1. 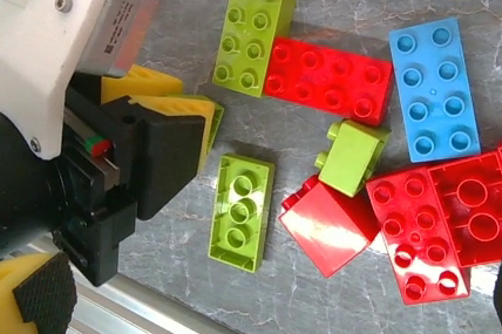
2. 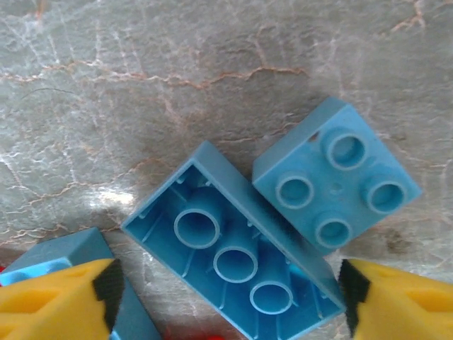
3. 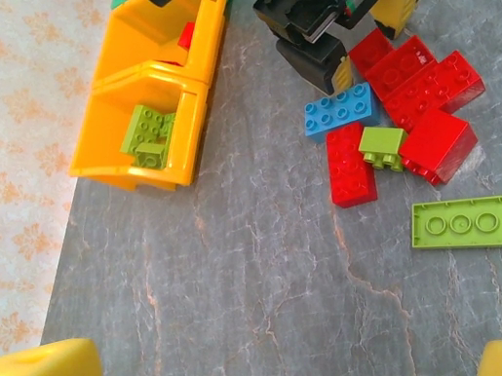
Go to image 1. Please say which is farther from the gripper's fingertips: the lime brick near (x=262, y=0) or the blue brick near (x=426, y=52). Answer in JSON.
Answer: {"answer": "lime brick"}
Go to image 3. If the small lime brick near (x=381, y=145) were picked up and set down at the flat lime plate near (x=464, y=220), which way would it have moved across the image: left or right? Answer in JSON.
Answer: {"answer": "right"}
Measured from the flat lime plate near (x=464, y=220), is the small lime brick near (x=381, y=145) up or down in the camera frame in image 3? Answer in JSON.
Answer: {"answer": "up"}
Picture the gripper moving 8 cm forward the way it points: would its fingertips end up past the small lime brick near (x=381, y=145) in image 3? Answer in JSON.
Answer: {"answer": false}
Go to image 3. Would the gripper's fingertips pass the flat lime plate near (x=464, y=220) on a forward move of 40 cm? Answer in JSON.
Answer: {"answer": true}
